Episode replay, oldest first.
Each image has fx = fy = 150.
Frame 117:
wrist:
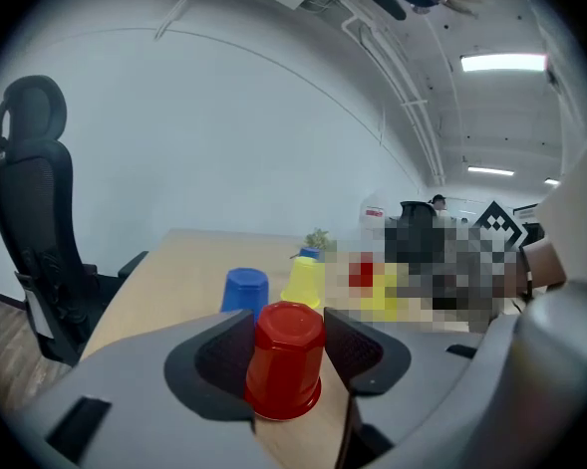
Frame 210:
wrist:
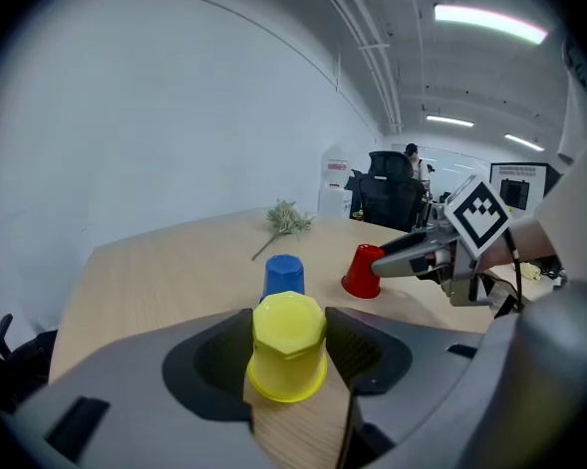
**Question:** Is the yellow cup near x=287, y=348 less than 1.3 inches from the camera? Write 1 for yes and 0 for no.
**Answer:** 0

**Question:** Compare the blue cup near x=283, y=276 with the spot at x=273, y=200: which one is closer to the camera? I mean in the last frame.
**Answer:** blue cup near x=283, y=276

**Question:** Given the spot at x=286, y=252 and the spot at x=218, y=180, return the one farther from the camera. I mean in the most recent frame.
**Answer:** spot at x=218, y=180

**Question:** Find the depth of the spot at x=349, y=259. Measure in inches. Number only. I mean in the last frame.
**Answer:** 14.2

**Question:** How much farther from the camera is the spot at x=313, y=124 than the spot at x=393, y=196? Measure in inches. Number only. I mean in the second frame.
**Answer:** 16.5

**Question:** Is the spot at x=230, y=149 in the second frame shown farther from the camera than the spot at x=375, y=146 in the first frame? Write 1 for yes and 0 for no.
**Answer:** 0

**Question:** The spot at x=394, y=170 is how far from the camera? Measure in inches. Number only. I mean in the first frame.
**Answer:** 85.6

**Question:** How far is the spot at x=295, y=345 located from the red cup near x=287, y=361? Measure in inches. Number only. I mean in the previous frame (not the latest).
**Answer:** 0.5

